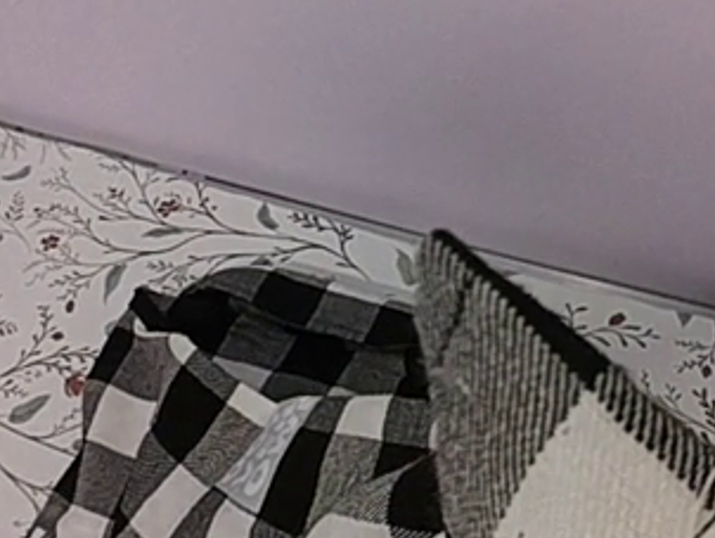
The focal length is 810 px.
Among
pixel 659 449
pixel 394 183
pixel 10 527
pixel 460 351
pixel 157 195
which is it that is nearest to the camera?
pixel 659 449

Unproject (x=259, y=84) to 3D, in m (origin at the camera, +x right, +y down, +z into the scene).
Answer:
(-0.063, -0.113, 0.492)

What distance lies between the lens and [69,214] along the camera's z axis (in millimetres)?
576

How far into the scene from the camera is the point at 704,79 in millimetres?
349

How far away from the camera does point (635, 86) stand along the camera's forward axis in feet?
1.215

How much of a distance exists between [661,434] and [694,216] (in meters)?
0.389

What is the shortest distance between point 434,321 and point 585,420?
0.026 meters

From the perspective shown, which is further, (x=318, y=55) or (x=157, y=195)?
(x=157, y=195)

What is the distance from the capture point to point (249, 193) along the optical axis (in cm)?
57.3

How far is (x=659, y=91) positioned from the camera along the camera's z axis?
1.198 feet

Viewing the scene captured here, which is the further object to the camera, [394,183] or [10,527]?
[394,183]

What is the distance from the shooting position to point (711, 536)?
0.061 m

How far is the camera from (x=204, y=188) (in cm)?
57.2

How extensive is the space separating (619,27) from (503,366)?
313 millimetres

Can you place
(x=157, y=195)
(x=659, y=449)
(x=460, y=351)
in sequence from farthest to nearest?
(x=157, y=195) > (x=460, y=351) > (x=659, y=449)

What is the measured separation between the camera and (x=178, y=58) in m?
0.509

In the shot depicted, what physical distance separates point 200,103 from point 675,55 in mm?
316

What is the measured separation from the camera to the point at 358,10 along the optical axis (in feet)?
1.355

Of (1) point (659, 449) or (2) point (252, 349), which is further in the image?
(2) point (252, 349)

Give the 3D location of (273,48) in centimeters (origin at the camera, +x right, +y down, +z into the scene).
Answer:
(-5.2, -12.8, 46.4)

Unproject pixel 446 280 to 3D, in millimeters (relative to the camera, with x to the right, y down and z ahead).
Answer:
(10, 1, 91)

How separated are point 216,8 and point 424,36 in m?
0.135

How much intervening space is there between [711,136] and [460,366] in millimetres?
338
